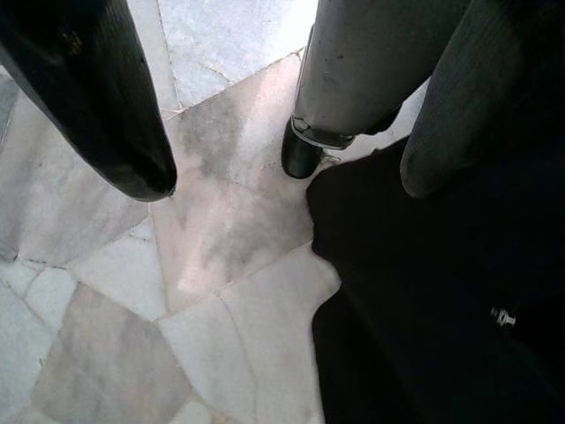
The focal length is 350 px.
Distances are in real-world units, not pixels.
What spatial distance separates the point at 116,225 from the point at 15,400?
367 mm

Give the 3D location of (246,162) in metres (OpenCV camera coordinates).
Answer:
(-0.063, -0.096, 0.612)

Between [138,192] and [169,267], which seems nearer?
[138,192]

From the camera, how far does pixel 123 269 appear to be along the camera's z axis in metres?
0.620

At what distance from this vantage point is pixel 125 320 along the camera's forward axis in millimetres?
626

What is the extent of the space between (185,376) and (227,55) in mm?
569

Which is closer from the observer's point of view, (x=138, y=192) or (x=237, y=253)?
(x=138, y=192)

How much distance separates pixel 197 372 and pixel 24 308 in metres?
0.327

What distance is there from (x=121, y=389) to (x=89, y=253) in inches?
9.89

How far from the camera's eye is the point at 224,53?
59.7 centimetres

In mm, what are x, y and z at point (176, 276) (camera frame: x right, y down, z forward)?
(-188, 101, 622)

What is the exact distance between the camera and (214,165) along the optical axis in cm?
61.1

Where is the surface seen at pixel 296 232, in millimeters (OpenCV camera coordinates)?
(23, 25, 623)

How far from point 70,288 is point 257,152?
409 millimetres

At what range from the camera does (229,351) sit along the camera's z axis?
633 mm

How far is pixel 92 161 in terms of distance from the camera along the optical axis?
0.073m

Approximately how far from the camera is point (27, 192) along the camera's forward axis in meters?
0.610

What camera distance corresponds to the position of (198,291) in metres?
0.624

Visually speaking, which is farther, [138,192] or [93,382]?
[93,382]

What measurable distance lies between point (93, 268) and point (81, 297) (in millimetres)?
57

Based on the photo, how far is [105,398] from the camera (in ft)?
2.084
